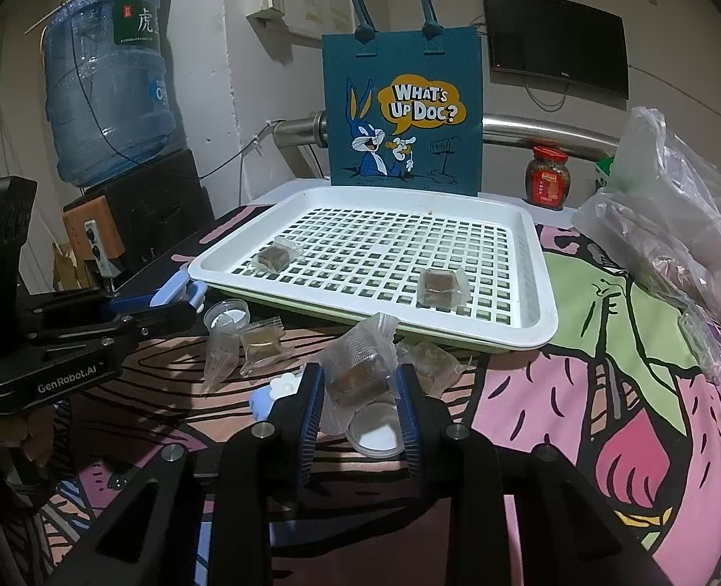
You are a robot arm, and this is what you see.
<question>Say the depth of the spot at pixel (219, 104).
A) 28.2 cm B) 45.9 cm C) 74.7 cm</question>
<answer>B</answer>
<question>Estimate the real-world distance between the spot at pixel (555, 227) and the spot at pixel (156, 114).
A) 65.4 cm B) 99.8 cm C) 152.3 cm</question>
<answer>A</answer>
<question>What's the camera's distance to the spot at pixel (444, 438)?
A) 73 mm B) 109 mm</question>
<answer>A</answer>
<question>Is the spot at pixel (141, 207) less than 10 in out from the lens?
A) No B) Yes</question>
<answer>A</answer>
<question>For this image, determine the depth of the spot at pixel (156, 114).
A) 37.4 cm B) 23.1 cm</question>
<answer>A</answer>
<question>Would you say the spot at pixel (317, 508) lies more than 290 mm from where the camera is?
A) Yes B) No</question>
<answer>B</answer>
